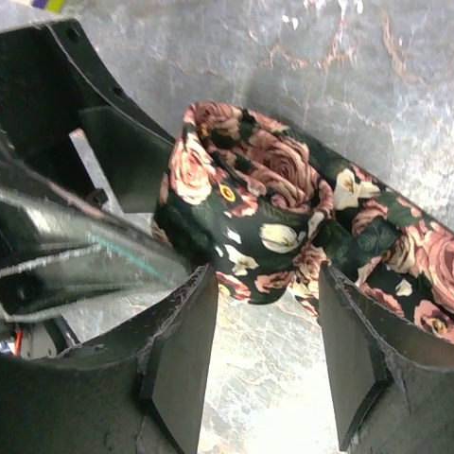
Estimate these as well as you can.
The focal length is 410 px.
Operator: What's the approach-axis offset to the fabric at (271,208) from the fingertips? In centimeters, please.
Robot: 1.2 cm
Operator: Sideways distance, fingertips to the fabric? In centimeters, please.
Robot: 0.2 cm to the right
